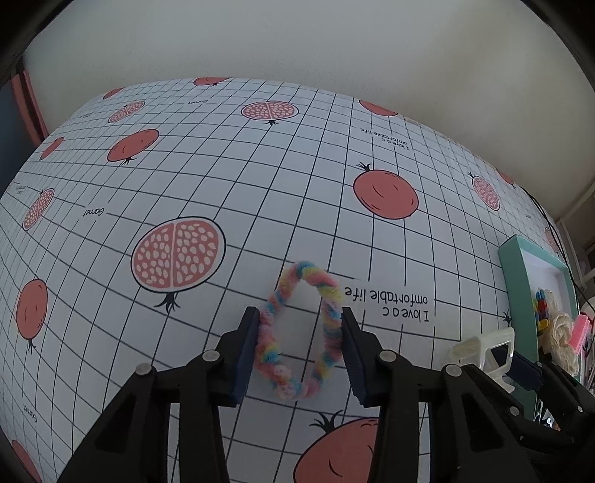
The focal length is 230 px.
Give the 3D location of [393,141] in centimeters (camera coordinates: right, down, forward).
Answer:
(11.9, -14.1, 23.9)

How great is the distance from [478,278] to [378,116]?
0.819ft

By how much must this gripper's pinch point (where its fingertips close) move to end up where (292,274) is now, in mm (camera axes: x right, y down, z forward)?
(-2, -24, 1)

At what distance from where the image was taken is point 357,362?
78 millimetres

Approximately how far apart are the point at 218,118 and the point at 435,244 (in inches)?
10.35

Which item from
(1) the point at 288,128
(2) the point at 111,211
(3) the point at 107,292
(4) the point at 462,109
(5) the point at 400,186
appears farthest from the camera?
(4) the point at 462,109

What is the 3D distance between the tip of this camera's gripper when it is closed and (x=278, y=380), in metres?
0.04

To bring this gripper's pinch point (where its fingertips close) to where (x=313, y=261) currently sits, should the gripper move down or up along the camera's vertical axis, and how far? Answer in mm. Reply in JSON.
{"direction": "up", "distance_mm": 31}

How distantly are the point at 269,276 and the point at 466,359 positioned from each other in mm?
155

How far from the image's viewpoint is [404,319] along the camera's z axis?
13.5 cm

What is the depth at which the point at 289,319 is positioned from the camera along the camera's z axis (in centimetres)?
12.8

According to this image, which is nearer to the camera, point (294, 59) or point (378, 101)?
point (294, 59)

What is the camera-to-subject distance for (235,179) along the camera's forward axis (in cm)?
17.4

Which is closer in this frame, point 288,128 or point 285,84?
point 288,128

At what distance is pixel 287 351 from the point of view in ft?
0.39

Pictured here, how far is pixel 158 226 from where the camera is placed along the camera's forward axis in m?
0.15

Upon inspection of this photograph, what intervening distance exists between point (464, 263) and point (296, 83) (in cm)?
38.2

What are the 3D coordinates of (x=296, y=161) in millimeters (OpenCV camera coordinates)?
(0, -84, 193)

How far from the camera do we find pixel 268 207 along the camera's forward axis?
16.4 centimetres

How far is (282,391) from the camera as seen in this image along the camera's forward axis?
0.343 ft

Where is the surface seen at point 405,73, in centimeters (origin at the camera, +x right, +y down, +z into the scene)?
(18.2, -30.6, 25.7)

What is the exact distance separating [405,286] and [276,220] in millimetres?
101

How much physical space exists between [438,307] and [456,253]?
0.06 metres

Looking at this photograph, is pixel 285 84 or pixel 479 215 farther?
pixel 285 84

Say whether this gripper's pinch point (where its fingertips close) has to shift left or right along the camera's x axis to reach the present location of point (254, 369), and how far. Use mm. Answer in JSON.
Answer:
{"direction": "left", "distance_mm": 23}

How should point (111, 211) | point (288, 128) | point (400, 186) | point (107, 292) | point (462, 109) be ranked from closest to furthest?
1. point (107, 292)
2. point (111, 211)
3. point (400, 186)
4. point (288, 128)
5. point (462, 109)

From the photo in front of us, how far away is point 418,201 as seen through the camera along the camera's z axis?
190 millimetres
